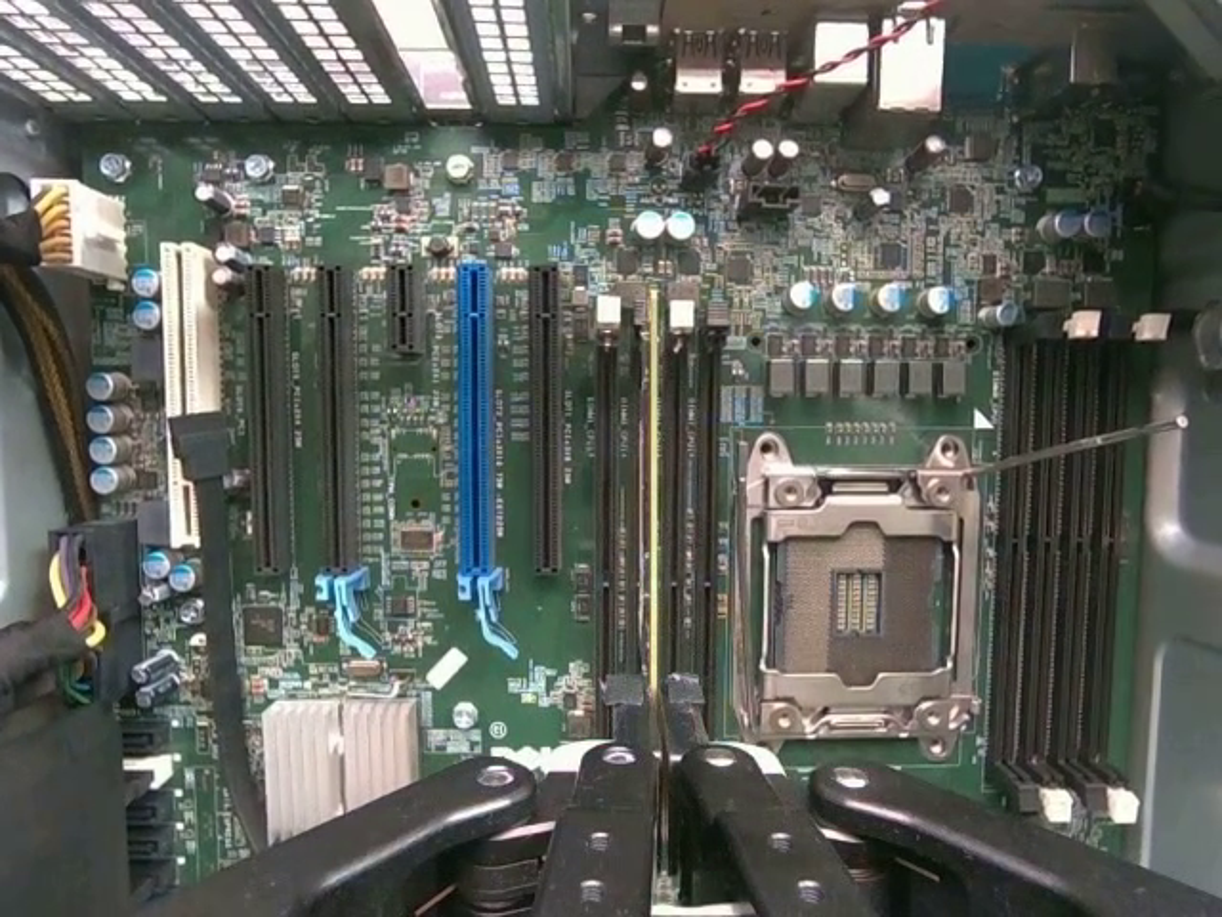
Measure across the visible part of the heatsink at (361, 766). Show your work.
Physical span ≈ 4.5 cm
Opposite edges: (266, 771), (417, 764)
Apparent span = √((417 - 266)² + (771 - 764)²) = 151 px
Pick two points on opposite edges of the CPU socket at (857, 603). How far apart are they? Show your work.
Physical span ≈ 8.4 cm
Opposite edges: (855, 738), (861, 469)
Apparent span = √((861 - 855)² + (738 - 469)²) = 269 px
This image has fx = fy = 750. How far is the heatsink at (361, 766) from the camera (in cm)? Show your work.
Distance = focal length × physical span / apparent span = 750 × 4.5 / 151 = 22.4 cm
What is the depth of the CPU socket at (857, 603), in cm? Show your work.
Distance = focal length × physical span / apparent span = 750 × 8.4 / 269 = 23.4 cm
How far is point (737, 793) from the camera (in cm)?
9.7
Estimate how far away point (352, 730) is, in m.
0.225
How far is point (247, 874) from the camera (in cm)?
7.7
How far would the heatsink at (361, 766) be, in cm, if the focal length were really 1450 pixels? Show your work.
Distance = focal length × physical span / apparent span = 1450 × 4.5 / 151 = 43.2 cm
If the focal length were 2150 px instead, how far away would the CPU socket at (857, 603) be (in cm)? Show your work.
Distance = focal length × physical span / apparent span = 2150 × 8.4 / 269 = 67.1 cm
